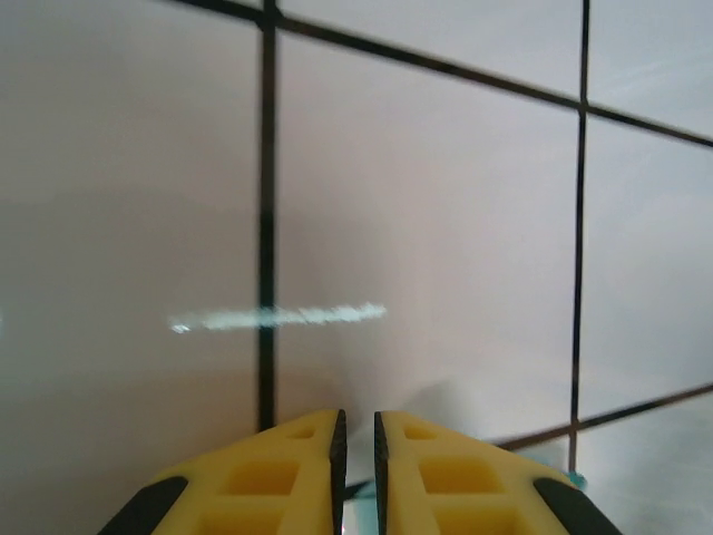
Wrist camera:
the spot at <584, 86> or the spot at <45, 260> nearer to camera
=> the spot at <45, 260>
How far is the spot at <106, 466> from where the picture was taken? Round it.
=> 8 cm
Which would the camera see as farther away: the spot at <245, 492> or the spot at <660, 130>?
=> the spot at <660, 130>
Depth estimate for the spot at <225, 214>, please. Round it.
=> 8 cm
